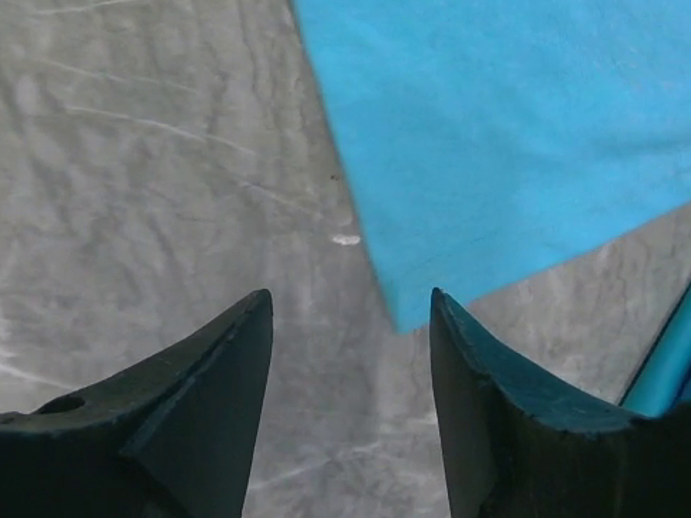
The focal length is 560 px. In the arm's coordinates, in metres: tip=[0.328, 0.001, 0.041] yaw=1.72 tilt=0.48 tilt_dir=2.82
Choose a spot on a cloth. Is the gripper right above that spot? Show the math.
Cloth: at (545, 67)
Where the gripper would land: (329, 251)
Gap right in the picture ≈ 0.067 m
Gap up in the picture ≈ 0.055 m
Picture right, in the arm's axes = (cos(yaw), sin(yaw)) = (cos(1.72), sin(1.72)) = (-0.149, 0.989)
Picture up, in the arm's axes = (-sin(yaw), cos(yaw)) = (-0.989, -0.149)
Move = gap right * picture right + gap up * picture up = 0.067 * (-0.149, 0.989) + 0.055 * (-0.989, -0.149) = (-0.064, 0.058) m
Goal = tip + move = (0.328, 0.001) + (-0.064, 0.058) = (0.264, 0.059) m
Distance to move = sqrt((-0.064)^2 + 0.058^2) = 0.086 m
Lined up (within 0.02 m)? 0.086 >= 0.02, so no
